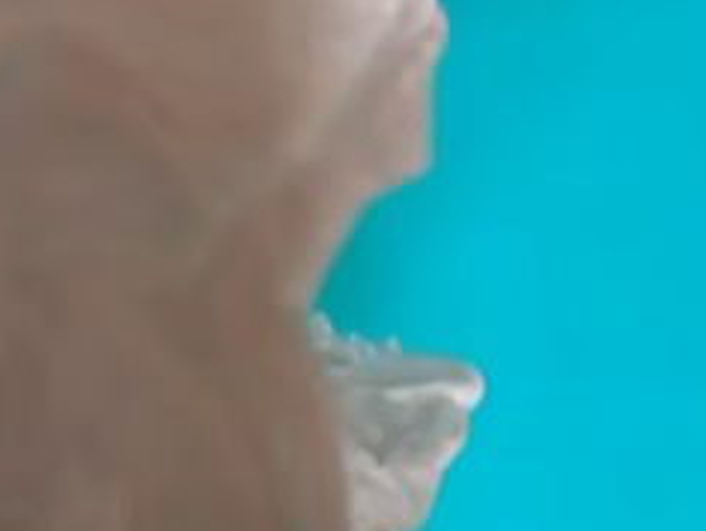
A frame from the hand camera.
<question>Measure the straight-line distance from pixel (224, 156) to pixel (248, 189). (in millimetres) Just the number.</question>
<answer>5</answer>
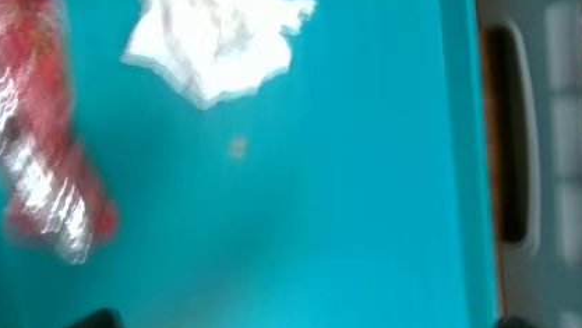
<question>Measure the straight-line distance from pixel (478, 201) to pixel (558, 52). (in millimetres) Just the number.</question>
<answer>105</answer>
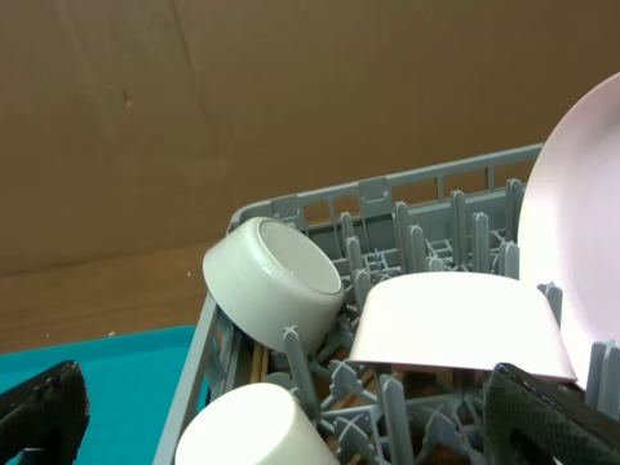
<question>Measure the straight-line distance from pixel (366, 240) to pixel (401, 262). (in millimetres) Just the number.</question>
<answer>44</answer>
